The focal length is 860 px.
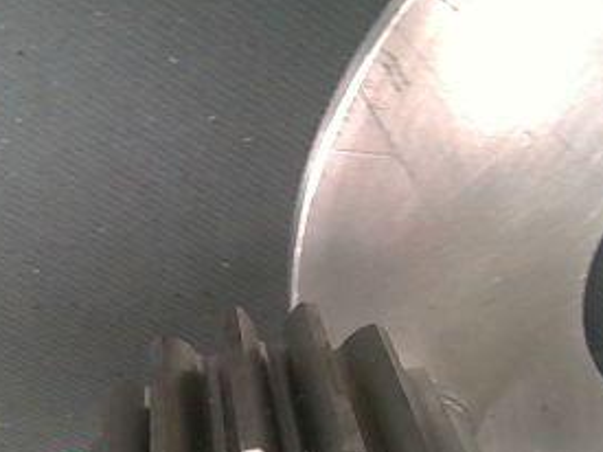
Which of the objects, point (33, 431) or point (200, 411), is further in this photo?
point (33, 431)

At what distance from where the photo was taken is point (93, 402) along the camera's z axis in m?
0.140

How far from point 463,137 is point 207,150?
0.036m

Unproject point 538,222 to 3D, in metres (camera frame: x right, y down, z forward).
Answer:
(0.034, 0.000, 0.130)

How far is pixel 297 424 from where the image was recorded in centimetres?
8.1

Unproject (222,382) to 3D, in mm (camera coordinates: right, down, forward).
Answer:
(-8, 16, 85)

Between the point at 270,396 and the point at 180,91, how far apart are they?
2.18 inches

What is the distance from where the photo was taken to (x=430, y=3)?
118mm

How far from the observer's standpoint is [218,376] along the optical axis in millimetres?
86

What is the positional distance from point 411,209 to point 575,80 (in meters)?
0.028

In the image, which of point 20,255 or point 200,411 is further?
point 20,255

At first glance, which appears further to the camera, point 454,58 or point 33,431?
point 33,431

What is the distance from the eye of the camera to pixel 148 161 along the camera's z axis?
126 mm

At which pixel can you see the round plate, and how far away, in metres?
(509,185), 0.128 metres

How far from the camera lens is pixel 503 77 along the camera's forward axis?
122 millimetres

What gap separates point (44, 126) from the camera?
12.3 cm

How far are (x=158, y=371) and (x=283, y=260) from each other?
0.050 metres

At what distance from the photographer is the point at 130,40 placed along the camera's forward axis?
0.394ft
